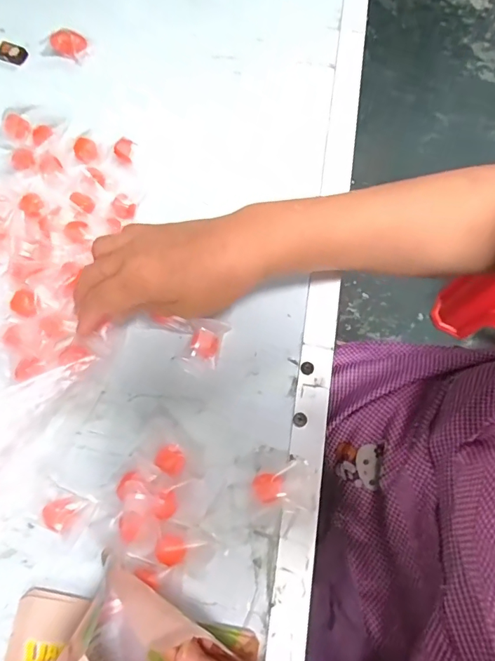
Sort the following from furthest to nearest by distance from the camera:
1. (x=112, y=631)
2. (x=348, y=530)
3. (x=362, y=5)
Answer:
1. (x=362, y=5)
2. (x=348, y=530)
3. (x=112, y=631)

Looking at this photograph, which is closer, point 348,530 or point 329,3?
point 348,530

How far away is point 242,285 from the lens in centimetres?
30.0

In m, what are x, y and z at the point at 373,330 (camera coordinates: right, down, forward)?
(0.284, -0.001, 1.013)

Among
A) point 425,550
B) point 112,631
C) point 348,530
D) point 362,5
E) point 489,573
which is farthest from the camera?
point 362,5

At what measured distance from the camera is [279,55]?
0.435m

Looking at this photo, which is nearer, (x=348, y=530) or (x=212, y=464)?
(x=212, y=464)

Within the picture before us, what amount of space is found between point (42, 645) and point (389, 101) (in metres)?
1.366

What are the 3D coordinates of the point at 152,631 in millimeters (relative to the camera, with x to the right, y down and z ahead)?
(-49, 156, 233)

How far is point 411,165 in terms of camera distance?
1.223 metres

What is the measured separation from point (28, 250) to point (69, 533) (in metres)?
0.211

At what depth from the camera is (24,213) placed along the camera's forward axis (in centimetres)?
37.2

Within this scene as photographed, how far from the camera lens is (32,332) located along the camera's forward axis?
13.27 inches

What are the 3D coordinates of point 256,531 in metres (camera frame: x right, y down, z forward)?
(0.006, 0.137, 0.307)

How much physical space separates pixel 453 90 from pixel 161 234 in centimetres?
131.5

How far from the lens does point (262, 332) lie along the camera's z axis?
353mm

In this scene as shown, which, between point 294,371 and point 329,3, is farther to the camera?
point 329,3

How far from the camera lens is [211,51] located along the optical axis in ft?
1.465

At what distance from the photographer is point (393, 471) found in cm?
36.6

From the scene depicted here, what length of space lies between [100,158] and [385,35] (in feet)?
4.353

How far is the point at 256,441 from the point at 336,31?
405mm

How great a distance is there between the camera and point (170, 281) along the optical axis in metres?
0.294

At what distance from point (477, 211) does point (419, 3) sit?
4.965ft
